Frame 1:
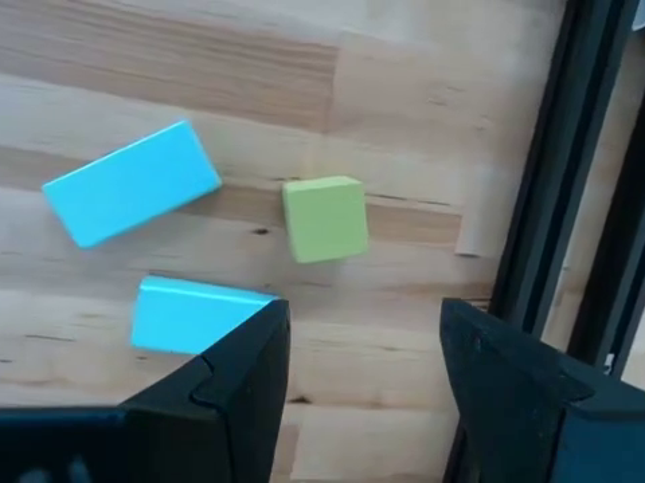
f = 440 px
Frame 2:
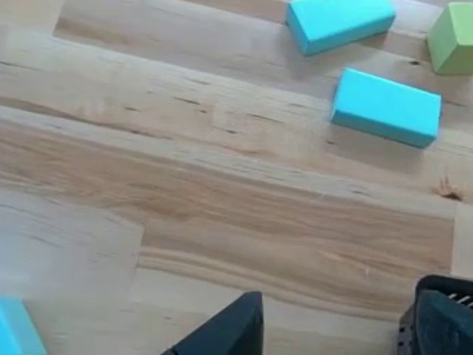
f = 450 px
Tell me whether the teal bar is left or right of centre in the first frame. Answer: left
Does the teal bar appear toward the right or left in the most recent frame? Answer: right
